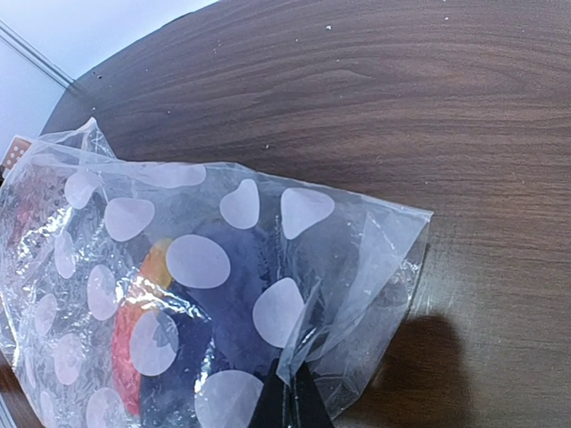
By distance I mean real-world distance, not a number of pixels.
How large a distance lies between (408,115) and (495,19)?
13.5 cm

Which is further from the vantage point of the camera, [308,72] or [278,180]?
[308,72]

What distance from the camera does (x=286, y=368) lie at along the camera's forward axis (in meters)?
0.083

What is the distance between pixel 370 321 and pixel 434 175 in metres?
0.085

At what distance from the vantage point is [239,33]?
30.0 cm

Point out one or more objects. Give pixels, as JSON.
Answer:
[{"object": "bag", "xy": [178, 267]}]

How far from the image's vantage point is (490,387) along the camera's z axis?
10.1 centimetres

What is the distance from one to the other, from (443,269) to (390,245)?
3.0cm

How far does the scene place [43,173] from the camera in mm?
199

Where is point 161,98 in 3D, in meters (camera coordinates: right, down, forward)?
(-0.150, -0.132, 0.313)

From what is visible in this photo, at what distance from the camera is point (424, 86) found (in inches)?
6.92

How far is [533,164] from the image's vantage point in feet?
0.420

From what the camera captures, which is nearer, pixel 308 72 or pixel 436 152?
pixel 436 152

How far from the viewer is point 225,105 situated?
0.251 m

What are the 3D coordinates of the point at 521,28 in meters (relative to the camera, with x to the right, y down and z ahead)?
(0.183, -0.145, 0.158)

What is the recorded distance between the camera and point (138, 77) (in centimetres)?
37.8

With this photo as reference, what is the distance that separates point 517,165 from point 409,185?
0.216 ft

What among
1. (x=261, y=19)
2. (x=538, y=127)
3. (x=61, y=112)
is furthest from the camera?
(x=61, y=112)
